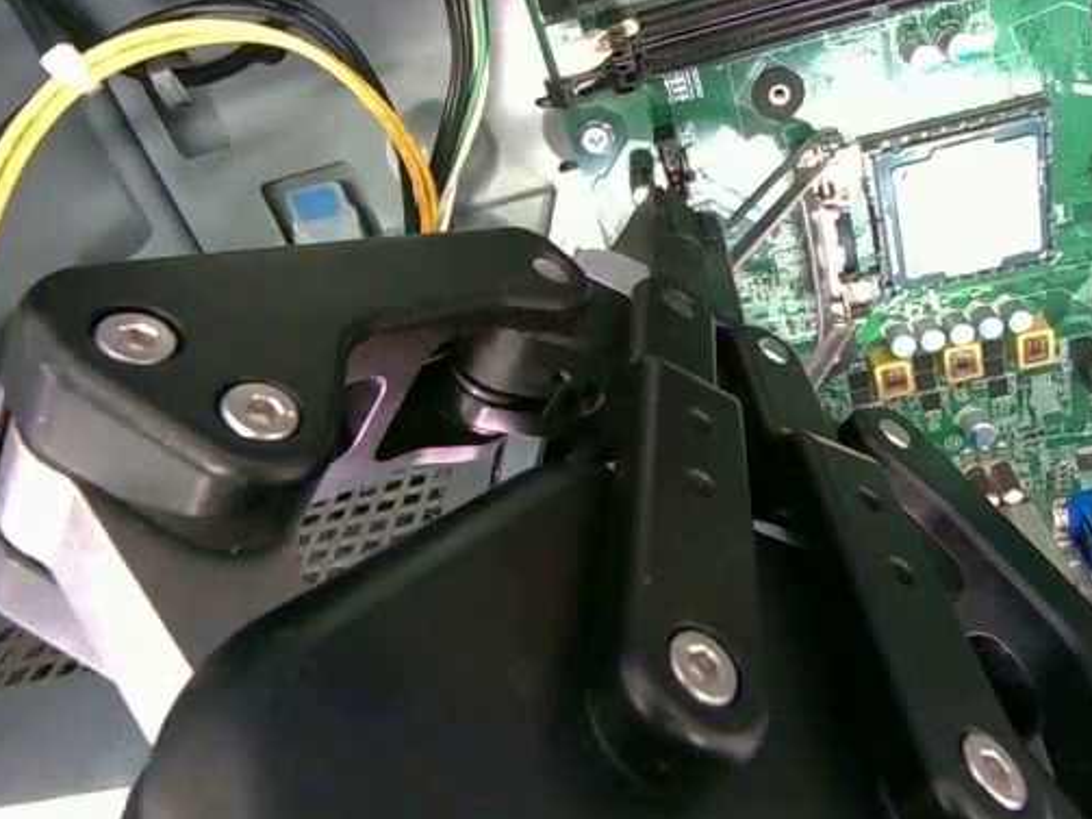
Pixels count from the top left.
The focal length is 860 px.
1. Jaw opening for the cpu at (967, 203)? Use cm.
3.8 cm
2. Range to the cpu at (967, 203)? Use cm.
20.2 cm
